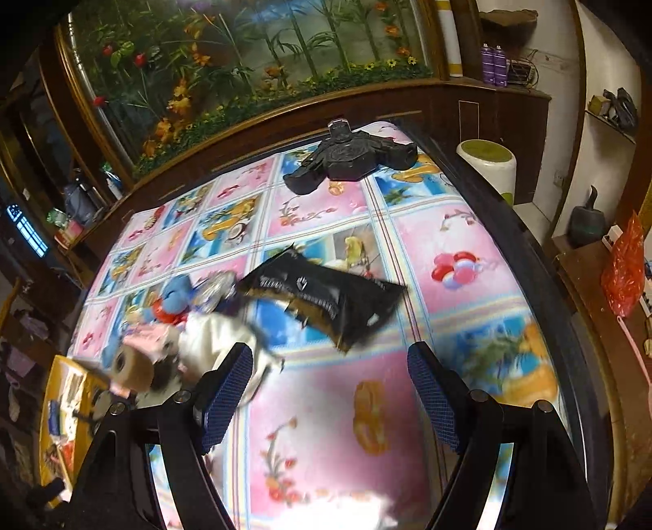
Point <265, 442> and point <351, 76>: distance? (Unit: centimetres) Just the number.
129.6
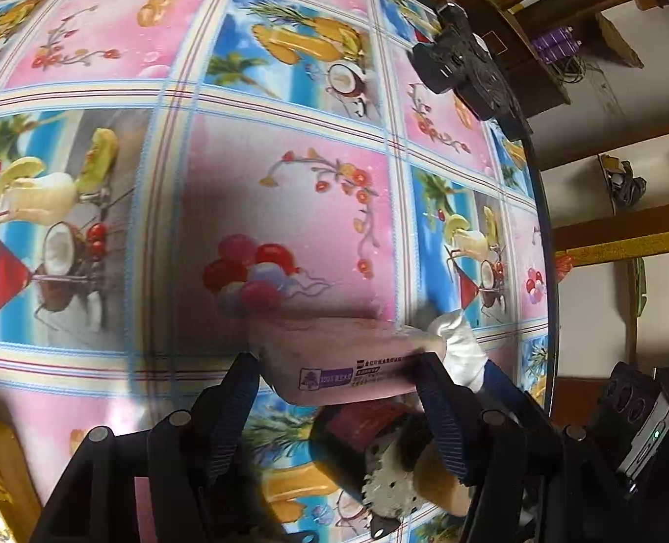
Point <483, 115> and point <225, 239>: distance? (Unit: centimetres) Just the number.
30.9
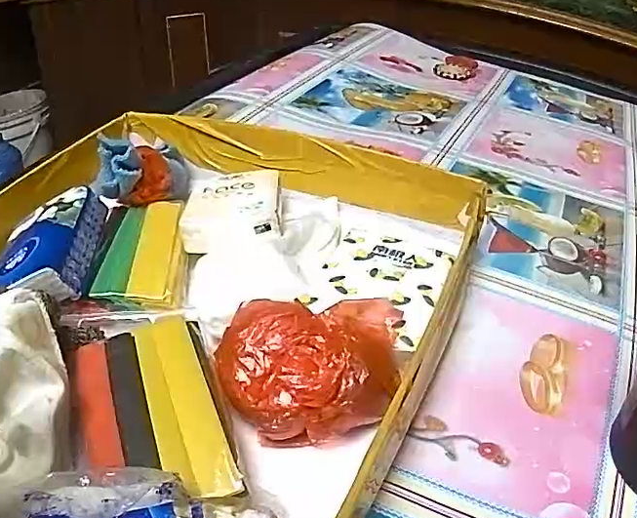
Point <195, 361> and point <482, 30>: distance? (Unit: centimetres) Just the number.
126.1
